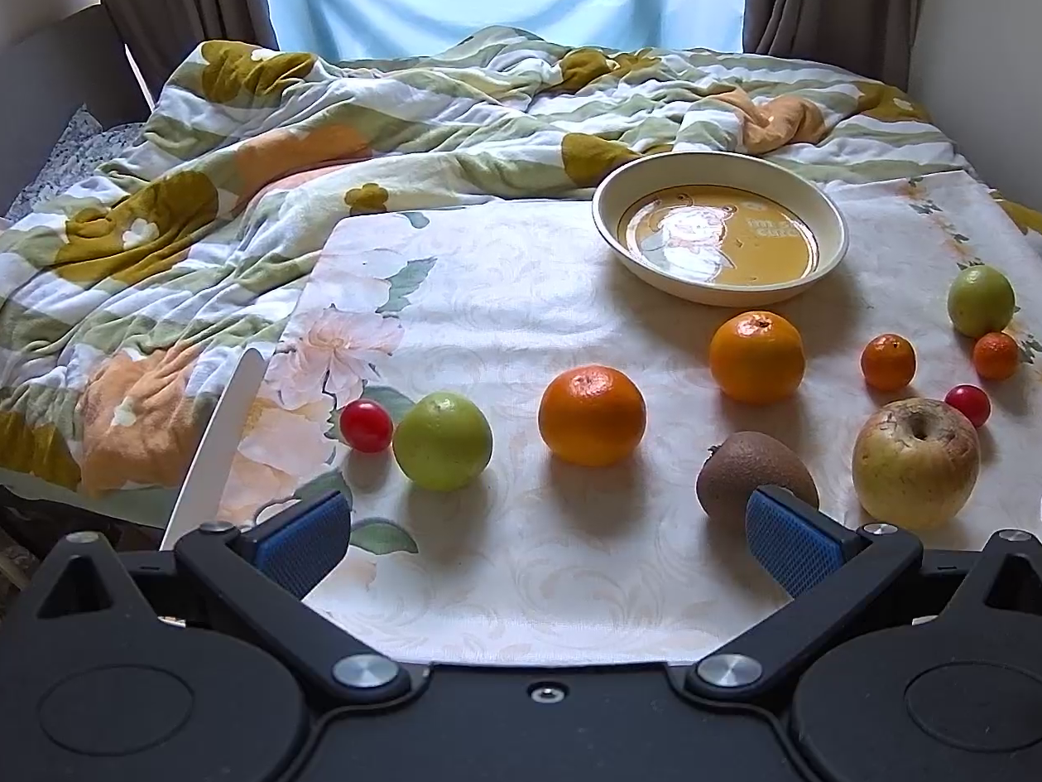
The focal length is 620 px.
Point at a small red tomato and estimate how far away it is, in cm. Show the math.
Location: (366, 426)
Edge pixels: (365, 399), (365, 452)
Size in pixels = 452 - 399 = 53 px
Physical size: about 3.0 cm
Distance = focal length * physical size / size in pixels = 620 * 3.0 / 53 = 35.1 cm
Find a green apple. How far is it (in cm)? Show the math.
Location: (444, 437)
Edge pixels: (408, 477), (477, 408)
Size in pixels = sqrt((477 - 408)^2 + (477 - 408)^2) = 98 px
Physical size: about 5.1 cm
Distance = focal length * physical size / size in pixels = 620 * 5.1 / 98 = 32.3 cm
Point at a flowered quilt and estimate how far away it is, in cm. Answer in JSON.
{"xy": [76, 362], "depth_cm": 69.2}
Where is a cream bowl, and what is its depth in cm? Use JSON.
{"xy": [646, 176], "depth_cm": 51.2}
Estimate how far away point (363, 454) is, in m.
0.349
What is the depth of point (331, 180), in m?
0.875
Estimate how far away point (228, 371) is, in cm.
66.2
